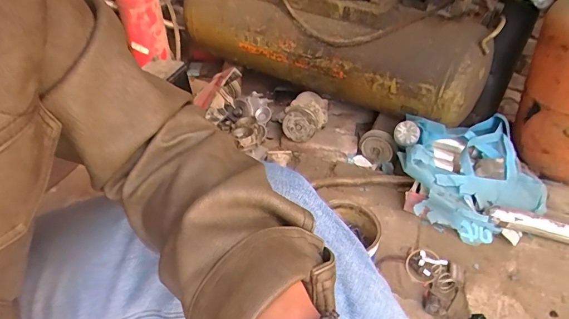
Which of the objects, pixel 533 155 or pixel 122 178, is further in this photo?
pixel 533 155

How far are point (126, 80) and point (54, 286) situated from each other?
246 mm

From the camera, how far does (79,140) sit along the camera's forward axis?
249mm

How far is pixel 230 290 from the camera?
178 millimetres

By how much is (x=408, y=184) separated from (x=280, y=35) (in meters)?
0.55

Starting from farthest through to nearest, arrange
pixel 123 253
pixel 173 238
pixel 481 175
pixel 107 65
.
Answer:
pixel 481 175 → pixel 123 253 → pixel 107 65 → pixel 173 238

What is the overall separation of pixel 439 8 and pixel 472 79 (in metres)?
0.33

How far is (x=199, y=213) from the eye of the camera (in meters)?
0.22

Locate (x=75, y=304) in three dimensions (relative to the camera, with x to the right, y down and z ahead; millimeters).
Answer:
(-202, 140, 358)

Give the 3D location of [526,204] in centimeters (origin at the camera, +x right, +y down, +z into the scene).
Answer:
(58.0, 10.9, 88.6)

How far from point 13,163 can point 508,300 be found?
2.830 feet

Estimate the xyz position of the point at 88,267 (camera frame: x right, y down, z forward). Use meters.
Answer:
(-0.192, 0.105, 0.361)

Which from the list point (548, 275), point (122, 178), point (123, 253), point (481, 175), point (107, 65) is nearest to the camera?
point (107, 65)

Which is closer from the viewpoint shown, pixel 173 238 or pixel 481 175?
pixel 173 238

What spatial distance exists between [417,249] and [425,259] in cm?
4.2

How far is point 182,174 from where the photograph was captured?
260mm

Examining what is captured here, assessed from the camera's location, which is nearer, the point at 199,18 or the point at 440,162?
the point at 440,162

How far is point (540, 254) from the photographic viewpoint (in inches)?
32.91

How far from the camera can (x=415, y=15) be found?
2.980 ft

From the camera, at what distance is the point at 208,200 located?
0.22 m

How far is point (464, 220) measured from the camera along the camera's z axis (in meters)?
0.85

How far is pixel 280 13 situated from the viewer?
102.5cm

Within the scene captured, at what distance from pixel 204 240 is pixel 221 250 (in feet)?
0.04
